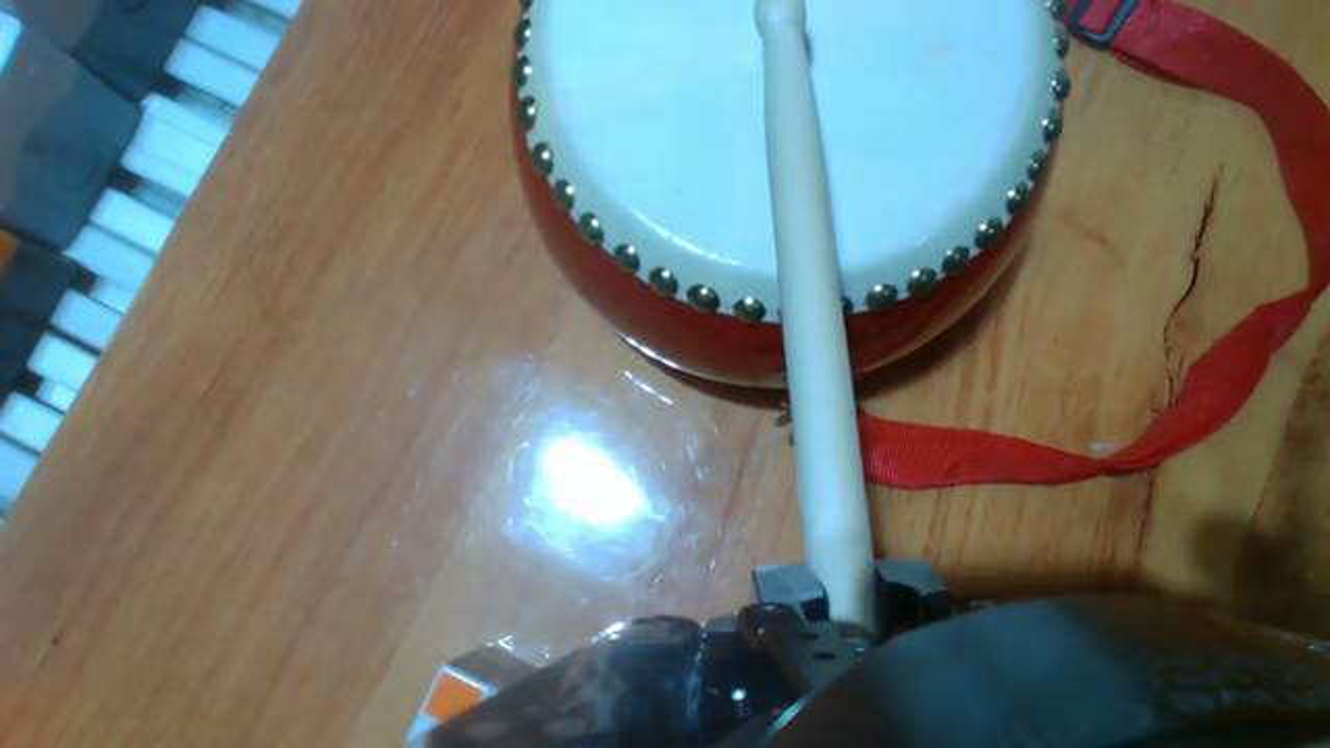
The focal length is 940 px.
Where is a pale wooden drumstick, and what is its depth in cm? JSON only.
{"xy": [834, 497], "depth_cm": 18.3}
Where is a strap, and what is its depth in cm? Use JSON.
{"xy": [1175, 42], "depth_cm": 37.9}
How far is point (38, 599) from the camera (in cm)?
36.9
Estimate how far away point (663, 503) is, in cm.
36.7
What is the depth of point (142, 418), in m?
0.380
